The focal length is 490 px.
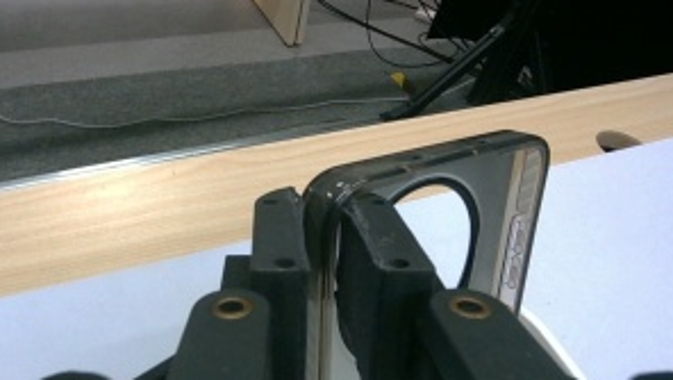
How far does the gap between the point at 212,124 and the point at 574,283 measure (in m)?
1.197

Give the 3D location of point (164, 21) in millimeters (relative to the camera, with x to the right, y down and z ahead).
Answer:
(-620, -609, 1723)

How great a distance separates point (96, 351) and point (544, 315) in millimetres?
235

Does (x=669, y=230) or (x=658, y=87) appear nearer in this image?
(x=669, y=230)

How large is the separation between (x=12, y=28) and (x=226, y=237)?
5.499ft

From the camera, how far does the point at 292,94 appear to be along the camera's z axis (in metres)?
1.548

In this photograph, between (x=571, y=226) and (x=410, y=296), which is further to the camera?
(x=571, y=226)

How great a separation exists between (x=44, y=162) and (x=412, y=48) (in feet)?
4.421

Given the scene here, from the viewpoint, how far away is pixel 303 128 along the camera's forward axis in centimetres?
144.6

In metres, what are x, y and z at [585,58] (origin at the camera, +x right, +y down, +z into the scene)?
(0.641, -0.343, 1.365)

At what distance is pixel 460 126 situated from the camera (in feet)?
1.444

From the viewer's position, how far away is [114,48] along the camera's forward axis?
1.542 meters

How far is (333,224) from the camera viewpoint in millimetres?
97

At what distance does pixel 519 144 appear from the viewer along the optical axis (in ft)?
0.393

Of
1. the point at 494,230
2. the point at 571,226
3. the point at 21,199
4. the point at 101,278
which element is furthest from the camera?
the point at 571,226

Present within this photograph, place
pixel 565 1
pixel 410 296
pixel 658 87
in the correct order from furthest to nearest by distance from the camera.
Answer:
pixel 565 1, pixel 658 87, pixel 410 296

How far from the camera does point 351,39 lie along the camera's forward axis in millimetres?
1873

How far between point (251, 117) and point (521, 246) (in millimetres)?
1344

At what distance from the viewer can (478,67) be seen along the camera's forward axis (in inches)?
67.05

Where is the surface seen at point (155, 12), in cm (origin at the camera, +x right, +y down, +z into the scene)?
(-66.7, -65.6, 175.5)

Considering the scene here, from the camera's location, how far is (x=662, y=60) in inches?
47.17

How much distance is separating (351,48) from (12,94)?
1.129m

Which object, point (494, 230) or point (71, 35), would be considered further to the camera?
point (71, 35)
